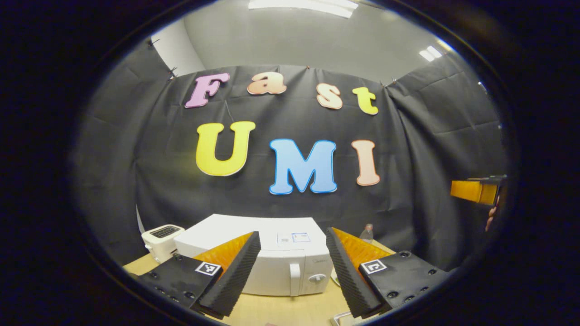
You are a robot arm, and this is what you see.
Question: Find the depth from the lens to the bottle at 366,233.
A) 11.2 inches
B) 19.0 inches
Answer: B

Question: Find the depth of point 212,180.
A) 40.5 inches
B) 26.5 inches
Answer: B

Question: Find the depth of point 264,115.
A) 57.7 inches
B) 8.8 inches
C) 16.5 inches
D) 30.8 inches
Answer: D

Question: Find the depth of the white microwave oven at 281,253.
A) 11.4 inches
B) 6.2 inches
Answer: A

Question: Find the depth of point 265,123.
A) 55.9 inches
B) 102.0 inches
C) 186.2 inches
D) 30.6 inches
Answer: D

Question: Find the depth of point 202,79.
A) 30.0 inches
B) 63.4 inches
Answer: A

